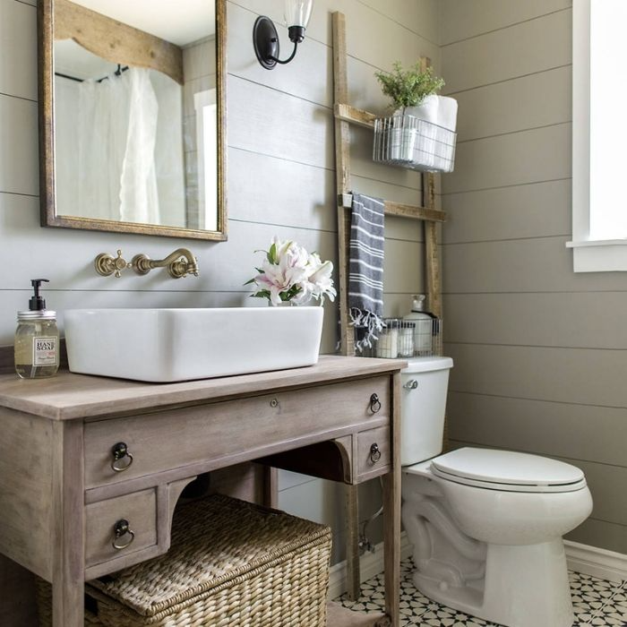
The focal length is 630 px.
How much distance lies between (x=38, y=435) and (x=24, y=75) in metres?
0.80

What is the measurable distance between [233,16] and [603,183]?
1.43m

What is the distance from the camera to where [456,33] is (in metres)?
2.62

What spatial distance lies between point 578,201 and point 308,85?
106 centimetres

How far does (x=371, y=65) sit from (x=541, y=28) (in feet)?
2.22

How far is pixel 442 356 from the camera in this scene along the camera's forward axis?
2.54m

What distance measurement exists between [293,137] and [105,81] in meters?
0.66

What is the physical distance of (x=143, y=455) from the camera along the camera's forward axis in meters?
1.09

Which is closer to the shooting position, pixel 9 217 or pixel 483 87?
pixel 9 217

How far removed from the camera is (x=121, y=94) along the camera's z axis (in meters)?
1.53

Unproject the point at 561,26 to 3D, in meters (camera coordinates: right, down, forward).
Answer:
(0.91, -1.06, 2.33)

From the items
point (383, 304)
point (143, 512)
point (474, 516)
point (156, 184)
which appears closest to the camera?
point (143, 512)

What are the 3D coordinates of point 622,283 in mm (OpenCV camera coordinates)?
(1075, -104, 2201)

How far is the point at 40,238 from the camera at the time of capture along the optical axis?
1.38m

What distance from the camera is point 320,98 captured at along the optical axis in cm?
209

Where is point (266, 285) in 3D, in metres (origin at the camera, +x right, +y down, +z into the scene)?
(-0.12, -0.07, 1.65)

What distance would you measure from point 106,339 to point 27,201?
1.21ft

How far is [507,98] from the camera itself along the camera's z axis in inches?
97.4

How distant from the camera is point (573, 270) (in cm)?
231

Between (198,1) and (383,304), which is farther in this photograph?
(383,304)

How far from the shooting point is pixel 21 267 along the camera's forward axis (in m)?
1.36

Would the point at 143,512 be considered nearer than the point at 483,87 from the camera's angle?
Yes

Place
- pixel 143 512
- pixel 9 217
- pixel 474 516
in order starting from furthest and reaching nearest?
pixel 474 516 > pixel 9 217 > pixel 143 512
